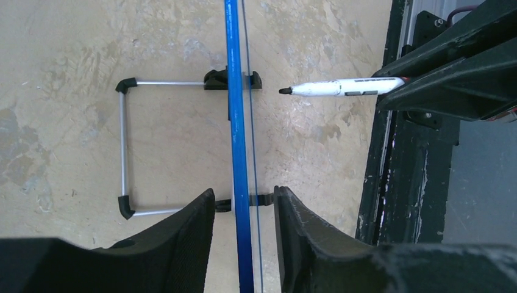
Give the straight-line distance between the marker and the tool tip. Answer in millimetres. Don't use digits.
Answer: Ninety-seven millimetres.
